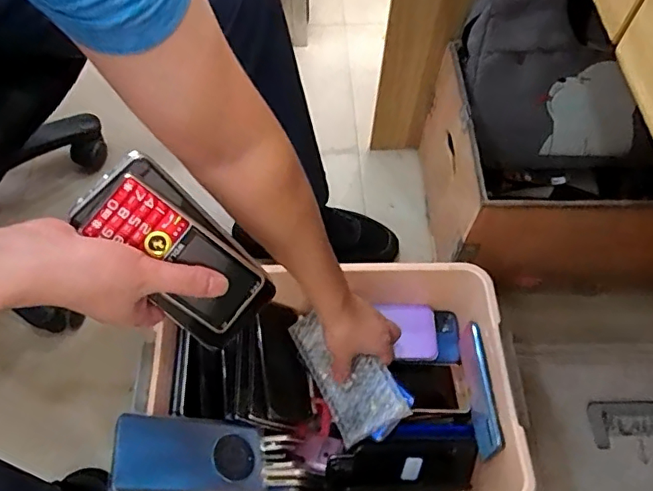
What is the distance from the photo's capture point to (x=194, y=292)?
1.241 ft

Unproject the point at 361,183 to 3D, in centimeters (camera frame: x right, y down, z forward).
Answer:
(6.4, -11.5, 96.7)

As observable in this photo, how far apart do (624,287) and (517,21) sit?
41.4cm

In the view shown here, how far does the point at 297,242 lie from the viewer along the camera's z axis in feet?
1.490

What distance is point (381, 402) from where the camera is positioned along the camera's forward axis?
24.38 inches

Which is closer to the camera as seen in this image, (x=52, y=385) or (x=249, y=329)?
(x=249, y=329)

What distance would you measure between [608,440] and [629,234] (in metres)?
0.285

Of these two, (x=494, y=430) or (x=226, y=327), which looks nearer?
(x=226, y=327)

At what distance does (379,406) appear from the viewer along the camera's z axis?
2.029 feet

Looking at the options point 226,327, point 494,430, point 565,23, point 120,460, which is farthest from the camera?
point 565,23

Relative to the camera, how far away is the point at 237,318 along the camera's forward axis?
1.340ft

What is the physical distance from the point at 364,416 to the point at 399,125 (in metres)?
0.565

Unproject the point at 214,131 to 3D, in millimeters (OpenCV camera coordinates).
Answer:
(-77, -79, 362)

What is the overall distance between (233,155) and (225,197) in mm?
69

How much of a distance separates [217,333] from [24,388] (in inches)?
21.56

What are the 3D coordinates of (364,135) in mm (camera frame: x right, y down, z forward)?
(73, -209, 1004)

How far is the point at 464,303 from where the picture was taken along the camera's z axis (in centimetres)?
69.3

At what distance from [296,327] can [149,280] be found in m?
0.344

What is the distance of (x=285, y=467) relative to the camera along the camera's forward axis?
593 millimetres

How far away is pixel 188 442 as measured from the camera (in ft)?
1.832

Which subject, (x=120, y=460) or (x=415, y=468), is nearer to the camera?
(x=120, y=460)

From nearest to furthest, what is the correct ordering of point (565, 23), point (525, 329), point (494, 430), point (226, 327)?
point (226, 327)
point (494, 430)
point (565, 23)
point (525, 329)

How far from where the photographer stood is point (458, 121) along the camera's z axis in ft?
2.436
